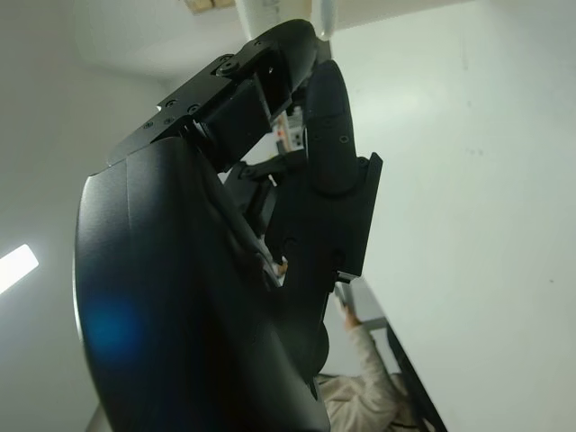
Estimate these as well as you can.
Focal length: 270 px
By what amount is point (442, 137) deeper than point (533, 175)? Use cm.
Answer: 8.5 centimeters, approximately.
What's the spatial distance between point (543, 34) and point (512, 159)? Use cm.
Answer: My estimate is 7.8 centimeters.
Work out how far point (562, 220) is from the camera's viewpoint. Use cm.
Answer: About 15.8 centimeters.
